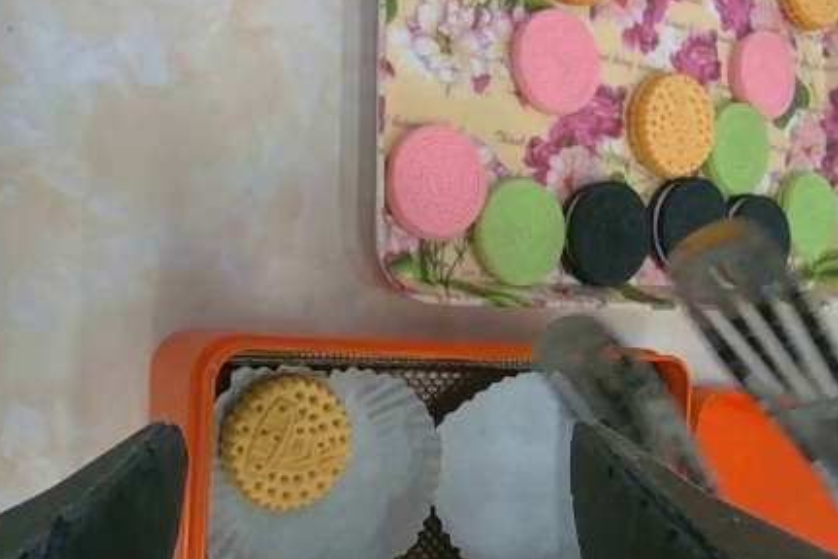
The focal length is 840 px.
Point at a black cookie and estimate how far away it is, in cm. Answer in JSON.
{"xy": [610, 224], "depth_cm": 36.7}
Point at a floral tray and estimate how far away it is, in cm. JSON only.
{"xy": [689, 0], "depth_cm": 40.2}
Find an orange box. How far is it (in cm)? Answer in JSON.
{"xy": [193, 356], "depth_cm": 25.7}
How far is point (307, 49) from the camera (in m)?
0.31
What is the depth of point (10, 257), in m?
0.27
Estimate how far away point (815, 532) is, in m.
0.47
